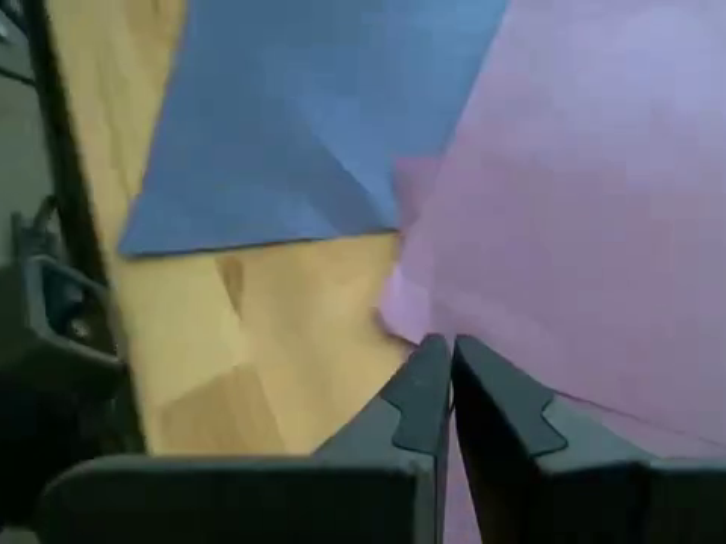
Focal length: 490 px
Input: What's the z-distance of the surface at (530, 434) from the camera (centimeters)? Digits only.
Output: 6.1
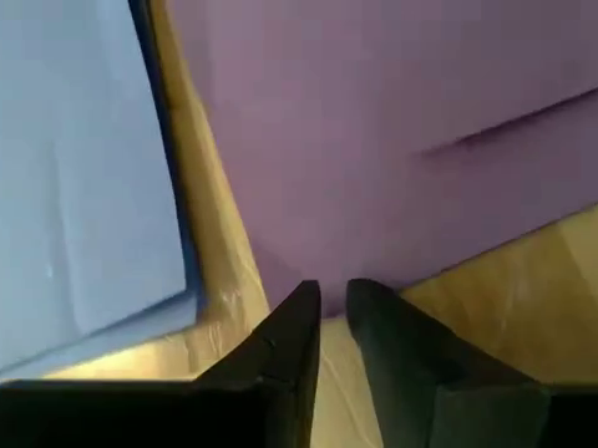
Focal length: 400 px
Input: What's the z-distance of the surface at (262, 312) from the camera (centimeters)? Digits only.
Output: 12.2
